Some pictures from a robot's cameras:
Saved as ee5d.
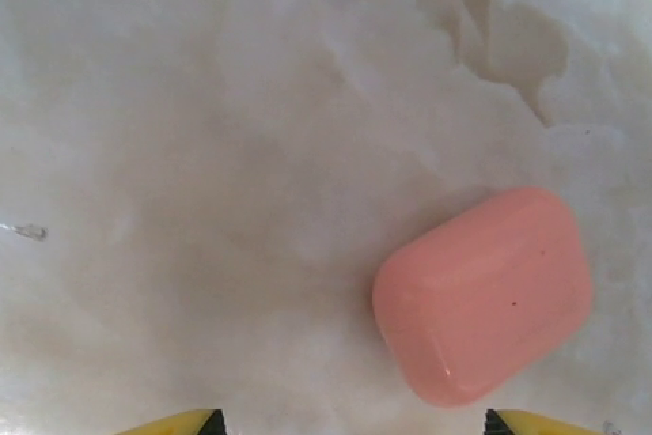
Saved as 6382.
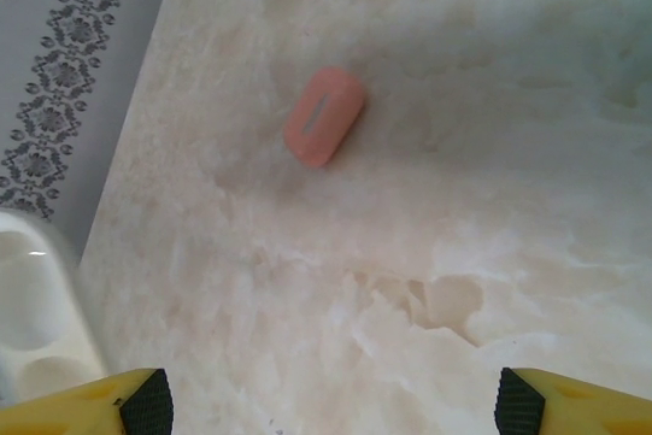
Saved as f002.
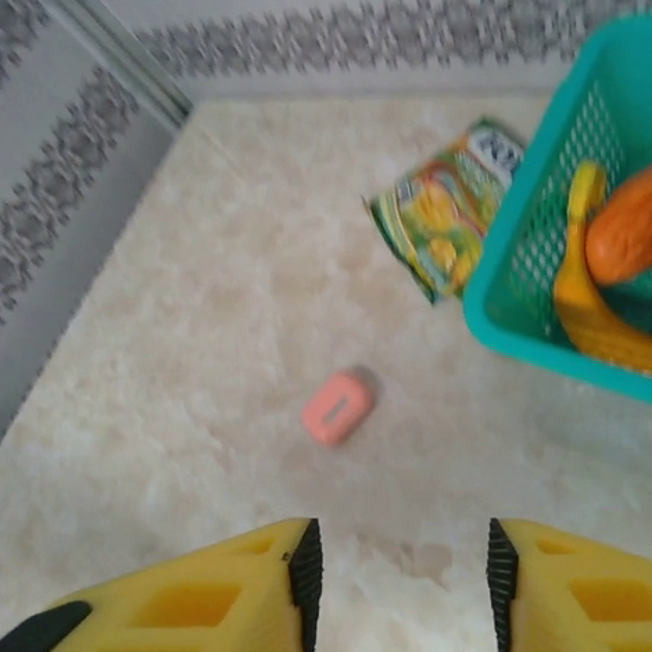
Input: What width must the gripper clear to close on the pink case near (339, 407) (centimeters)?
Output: The span of the pink case near (339, 407) from edge to edge is 4.1 cm.
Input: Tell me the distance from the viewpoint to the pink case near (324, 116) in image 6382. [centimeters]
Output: The pink case near (324, 116) in image 6382 is at a depth of 27.3 cm.
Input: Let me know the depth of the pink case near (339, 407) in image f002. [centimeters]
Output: Looking through the camera, the pink case near (339, 407) in image f002 is about 43.4 cm away.
